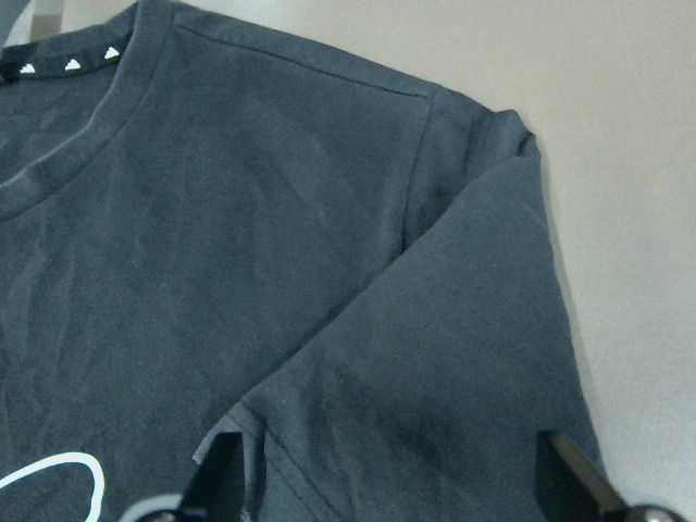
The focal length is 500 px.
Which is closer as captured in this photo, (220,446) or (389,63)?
(220,446)

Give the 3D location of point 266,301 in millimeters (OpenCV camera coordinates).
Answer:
(-33, 17, 202)

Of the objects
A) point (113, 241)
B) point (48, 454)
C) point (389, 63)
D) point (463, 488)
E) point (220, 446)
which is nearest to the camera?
point (220, 446)

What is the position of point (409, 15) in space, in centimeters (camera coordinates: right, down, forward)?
(3.1, -12.7, 26.1)

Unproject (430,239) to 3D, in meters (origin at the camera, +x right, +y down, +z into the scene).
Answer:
(0.031, -0.008, 0.195)

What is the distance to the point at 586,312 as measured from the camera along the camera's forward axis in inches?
7.81

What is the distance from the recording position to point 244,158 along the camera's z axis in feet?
0.737

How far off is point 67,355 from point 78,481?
0.047 metres

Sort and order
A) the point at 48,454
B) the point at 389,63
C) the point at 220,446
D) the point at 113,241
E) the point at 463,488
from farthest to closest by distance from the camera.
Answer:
the point at 389,63 > the point at 113,241 > the point at 48,454 > the point at 463,488 > the point at 220,446

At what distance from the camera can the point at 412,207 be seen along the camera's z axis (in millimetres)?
212

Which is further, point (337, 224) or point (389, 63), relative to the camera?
point (389, 63)

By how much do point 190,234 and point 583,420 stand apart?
165 mm

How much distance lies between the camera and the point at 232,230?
21.3 cm

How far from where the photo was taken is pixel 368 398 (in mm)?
181

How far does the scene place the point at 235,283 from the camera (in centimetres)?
20.5

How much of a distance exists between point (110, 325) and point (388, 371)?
0.113m

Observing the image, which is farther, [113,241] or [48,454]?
[113,241]

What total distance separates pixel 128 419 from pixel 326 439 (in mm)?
76

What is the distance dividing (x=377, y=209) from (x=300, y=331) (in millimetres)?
60

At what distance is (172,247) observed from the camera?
21.2cm

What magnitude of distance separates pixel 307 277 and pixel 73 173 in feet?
0.375

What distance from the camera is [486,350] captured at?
0.588ft

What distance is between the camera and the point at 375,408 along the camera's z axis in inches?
7.05
